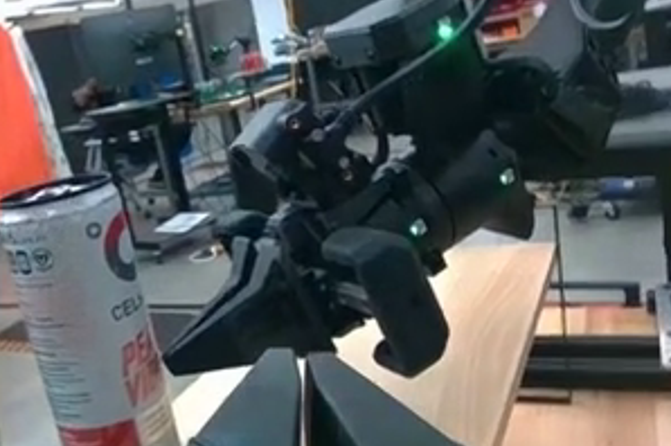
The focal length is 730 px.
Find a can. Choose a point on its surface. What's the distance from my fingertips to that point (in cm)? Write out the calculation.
Where the fingertips would meet: at (301, 382), depth ≈ 11.0 cm
Can: at (79, 329), depth ≈ 32.6 cm
Forward = object depth - fingertip depth = 32.6 - 11.0 = 21.6 cm
Right of the fingertips ≈ -7.9 cm
Down from the fingertips ≈ 1.4 cm
Straight-line distance = √(forward² + right² + down²) = √(21.6² + (-7.9)² + 1.4²) = 23.0 cm
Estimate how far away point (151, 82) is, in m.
4.508
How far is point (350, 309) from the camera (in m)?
0.342
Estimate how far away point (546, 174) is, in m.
0.400
